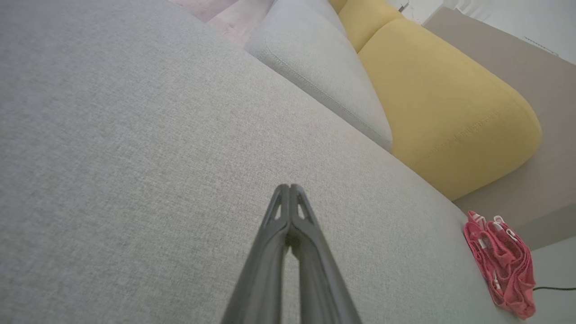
How far is it from the spot at pixel column 508, row 260 over to the spot at pixel column 286, row 35 in inches? -> 30.2 in
Distance of the spot at pixel column 286, row 35 from the lens in inches? -> 25.8 in
Estimate the real-world distance between the spot at pixel column 488, row 118 and the spot at pixel column 110, row 217. I need it in inches. -> 33.5 in
Guess how far the spot at pixel column 508, row 260 is from the lens. I need it in inches. -> 15.7 in
what is the distance from camera to the spot at pixel column 158, row 52 minus the distance to the spot at pixel column 185, row 216
I need it in inches. -> 3.3 in
